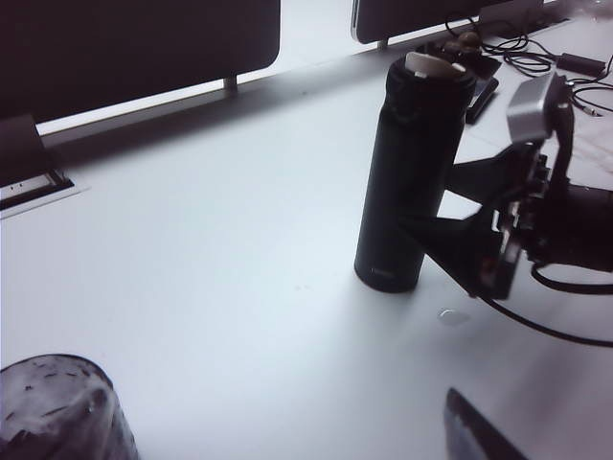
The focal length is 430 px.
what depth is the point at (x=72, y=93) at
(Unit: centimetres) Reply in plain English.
57.0 centimeters from the camera.
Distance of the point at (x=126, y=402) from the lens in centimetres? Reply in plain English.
The depth is 32.0 centimeters.
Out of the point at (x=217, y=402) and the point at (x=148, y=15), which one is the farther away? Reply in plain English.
That's the point at (x=148, y=15).
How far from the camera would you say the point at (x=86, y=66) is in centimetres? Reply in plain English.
Depth: 56.4 centimeters.
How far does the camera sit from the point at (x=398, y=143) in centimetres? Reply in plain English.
Roughly 31.5 centimeters from the viewpoint.
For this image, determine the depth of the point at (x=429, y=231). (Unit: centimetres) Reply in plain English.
It's roughly 32.1 centimeters from the lens.
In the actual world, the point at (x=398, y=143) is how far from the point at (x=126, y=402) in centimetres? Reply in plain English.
Somewhere around 27.4 centimeters.
